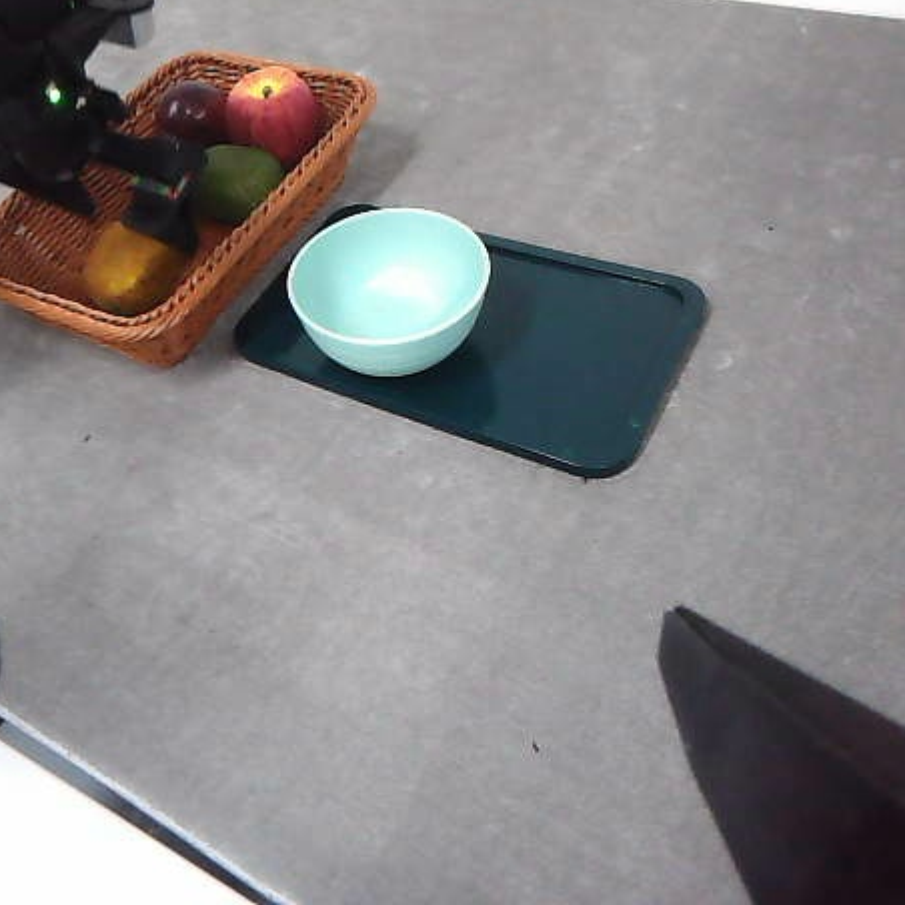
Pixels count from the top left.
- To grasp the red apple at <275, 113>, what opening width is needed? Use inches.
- 2.7 inches
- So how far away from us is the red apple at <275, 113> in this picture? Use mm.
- 642 millimeters
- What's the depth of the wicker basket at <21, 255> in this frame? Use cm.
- 64.4 centimeters
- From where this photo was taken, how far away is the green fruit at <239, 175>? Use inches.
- 24.6 inches
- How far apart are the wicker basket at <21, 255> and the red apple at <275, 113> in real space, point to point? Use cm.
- 20.7 centimeters
